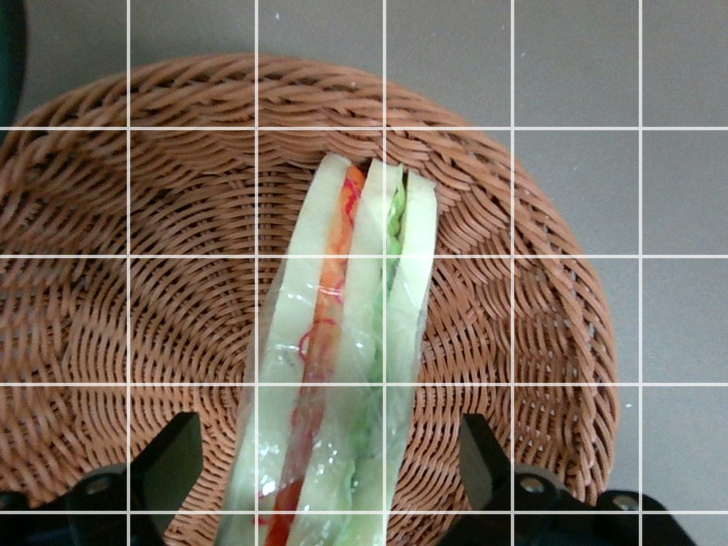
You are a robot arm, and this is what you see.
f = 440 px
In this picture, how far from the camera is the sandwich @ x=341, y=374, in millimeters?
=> Around 132 mm.
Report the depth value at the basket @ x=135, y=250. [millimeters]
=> Around 204 mm.
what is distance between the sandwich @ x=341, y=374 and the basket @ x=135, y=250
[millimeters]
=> Around 130 mm.
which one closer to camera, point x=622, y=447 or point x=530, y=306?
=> Point x=530, y=306.
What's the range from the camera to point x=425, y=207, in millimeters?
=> Around 166 mm.
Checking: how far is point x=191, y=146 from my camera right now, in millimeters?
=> Around 177 mm.
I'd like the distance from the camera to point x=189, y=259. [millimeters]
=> Around 205 mm.
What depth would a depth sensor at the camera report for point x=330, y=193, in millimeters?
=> Around 162 mm.
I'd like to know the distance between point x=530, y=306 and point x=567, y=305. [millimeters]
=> Around 19 mm.
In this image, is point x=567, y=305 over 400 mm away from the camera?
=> No.
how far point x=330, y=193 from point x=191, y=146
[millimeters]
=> Around 63 mm.
